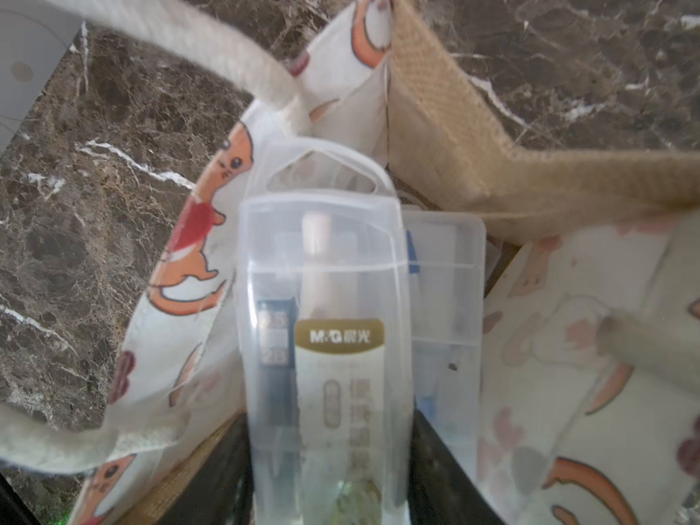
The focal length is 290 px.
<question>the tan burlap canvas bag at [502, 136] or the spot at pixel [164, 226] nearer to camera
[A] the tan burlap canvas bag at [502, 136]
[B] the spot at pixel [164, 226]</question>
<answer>[A]</answer>
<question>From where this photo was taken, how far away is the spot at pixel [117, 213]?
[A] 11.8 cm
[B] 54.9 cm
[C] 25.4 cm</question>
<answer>[C]</answer>
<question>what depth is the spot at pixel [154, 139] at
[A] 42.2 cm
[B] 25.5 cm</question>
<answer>[B]</answer>
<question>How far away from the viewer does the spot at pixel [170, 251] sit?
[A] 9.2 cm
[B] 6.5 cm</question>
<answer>[A]</answer>
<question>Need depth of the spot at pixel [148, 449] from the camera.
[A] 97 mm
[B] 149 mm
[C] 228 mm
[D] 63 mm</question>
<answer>[A]</answer>
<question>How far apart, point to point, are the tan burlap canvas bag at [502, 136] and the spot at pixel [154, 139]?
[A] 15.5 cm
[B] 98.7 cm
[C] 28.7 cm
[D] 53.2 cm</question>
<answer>[C]</answer>
